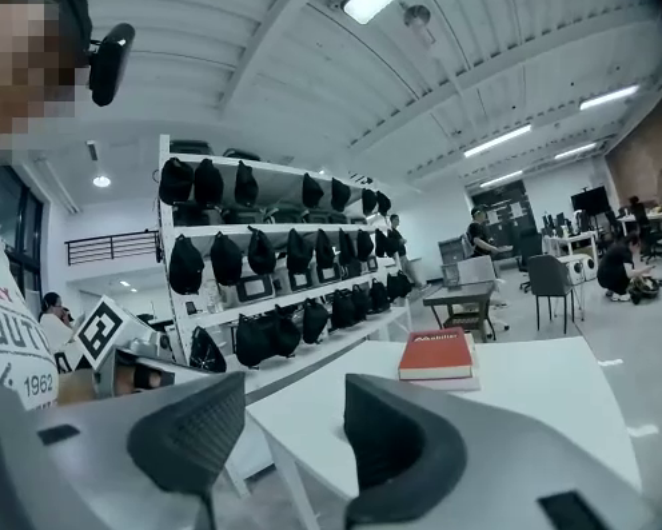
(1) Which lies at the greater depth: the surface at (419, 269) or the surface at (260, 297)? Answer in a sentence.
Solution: The surface at (419, 269) is deeper.
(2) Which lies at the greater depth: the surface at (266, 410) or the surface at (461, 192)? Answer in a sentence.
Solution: The surface at (461, 192) is deeper.
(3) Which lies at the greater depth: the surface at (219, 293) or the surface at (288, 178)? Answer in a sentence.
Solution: The surface at (288, 178) is deeper.
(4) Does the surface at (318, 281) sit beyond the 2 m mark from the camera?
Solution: No.
